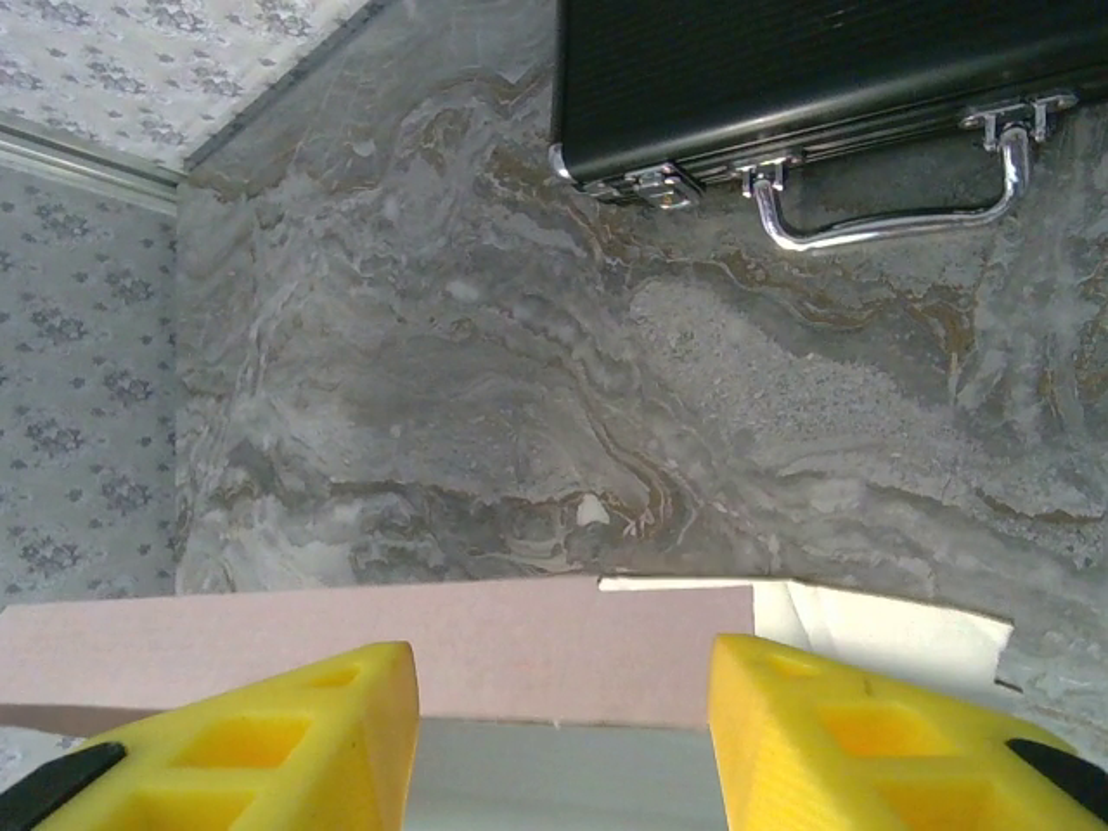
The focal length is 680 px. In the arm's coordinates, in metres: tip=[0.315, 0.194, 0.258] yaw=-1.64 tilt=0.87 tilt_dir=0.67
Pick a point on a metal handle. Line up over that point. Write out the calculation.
Metal handle: at (1013, 142)
Going straight down, the gripper lands at: (660, 644)
Gap right in the image ≈ 0.050 m
Gap up in the image ≈ 0.155 m
Image right, in the arm's axes = (cos(yaw), sin(yaw)) = (cos(-1.64), sin(-1.64)) = (-0.069, -0.998)
Image up, in the arm's axes = (-sin(yaw), cos(yaw)) = (0.998, -0.069)
Move = gap right * image right + gap up * image up = 0.050 * (-0.069, -0.998) + 0.155 * (0.998, -0.069) = (0.151, -0.061) m
Target = tip + move = (0.315, 0.194) + (0.151, -0.061) = (0.466, 0.133) m
Distance to move = sqrt(0.151^2 + (-0.061)^2) = 0.163 m
Lined up before the move (within 0.02 m)? 0.163 >= 0.02, so no
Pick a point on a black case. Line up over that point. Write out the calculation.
Black case: at (686, 90)
Going straight down, the gripper lands at: (660, 644)
Gap right in the image ≈ -0.059 m, ignoring height (the point only appears right of the landing spot because of the viewpoint)
Gap up in the image ≈ 0.204 m
Image right, in the arm's axes = (cos(yaw), sin(yaw)) = (cos(-1.64), sin(-1.64)) = (-0.069, -0.998)
Image up, in the arm's axes = (-sin(yaw), cos(yaw)) = (0.998, -0.069)
Move = gap right * image right + gap up * image up = -0.059 * (-0.069, -0.998) + 0.204 * (0.998, -0.069) = (0.208, 0.045) m
Target = tip + move = (0.315, 0.194) + (0.208, 0.045) = (0.523, 0.239) m
Distance to move = sqrt(0.208^2 + 0.045^2) = 0.213 m
Lined up before the move (within 0.02 m)? 0.213 >= 0.02, so no
